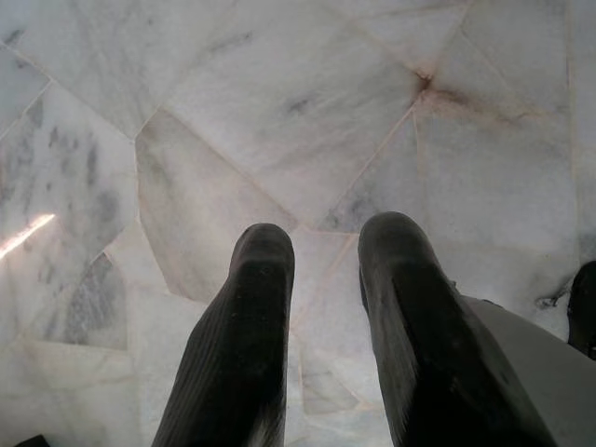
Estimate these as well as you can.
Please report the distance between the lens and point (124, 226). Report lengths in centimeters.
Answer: The range from the camera to point (124, 226) is 71 cm.
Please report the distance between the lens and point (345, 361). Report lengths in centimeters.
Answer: The range from the camera to point (345, 361) is 65 cm.
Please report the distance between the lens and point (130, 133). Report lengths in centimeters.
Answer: The range from the camera to point (130, 133) is 70 cm.
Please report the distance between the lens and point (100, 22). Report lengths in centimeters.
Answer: The range from the camera to point (100, 22) is 71 cm.
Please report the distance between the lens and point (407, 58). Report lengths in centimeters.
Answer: The range from the camera to point (407, 58) is 63 cm.
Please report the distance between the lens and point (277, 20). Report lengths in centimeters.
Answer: The range from the camera to point (277, 20) is 66 cm.
